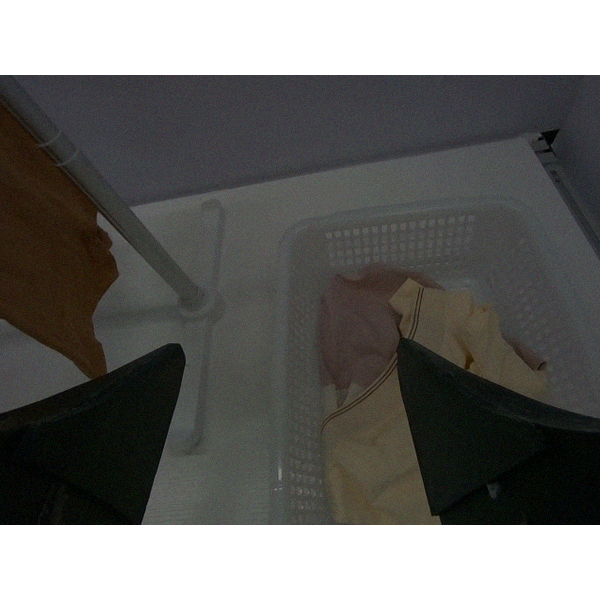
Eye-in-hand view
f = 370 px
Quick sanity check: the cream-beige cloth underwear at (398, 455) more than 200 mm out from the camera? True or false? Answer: True
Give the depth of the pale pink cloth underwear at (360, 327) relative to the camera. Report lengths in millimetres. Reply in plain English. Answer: From the viewpoint of this photo, the pale pink cloth underwear at (360, 327) is 404 mm away.
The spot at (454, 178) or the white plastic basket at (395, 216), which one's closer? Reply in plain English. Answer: In the comparison between the white plastic basket at (395, 216) and the spot at (454, 178), the closer to the camera is the white plastic basket at (395, 216).
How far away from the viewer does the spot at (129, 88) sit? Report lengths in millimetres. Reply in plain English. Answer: The spot at (129, 88) is at a depth of 482 mm.
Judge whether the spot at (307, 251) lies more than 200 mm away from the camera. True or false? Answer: True
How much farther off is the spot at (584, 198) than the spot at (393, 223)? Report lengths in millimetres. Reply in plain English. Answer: The range offset of the spot at (584, 198) beyond the spot at (393, 223) is 115 mm.
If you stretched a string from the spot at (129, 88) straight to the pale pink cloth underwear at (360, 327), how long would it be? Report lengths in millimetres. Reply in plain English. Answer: Taking depth into account, the spot at (129, 88) and the pale pink cloth underwear at (360, 327) are 431 mm apart.
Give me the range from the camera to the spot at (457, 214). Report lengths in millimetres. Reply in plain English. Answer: Looking through the camera, the spot at (457, 214) is about 392 mm away.
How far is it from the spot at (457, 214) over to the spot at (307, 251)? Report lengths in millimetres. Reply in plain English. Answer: Measured point to point, the spot at (457, 214) and the spot at (307, 251) are 166 mm apart.
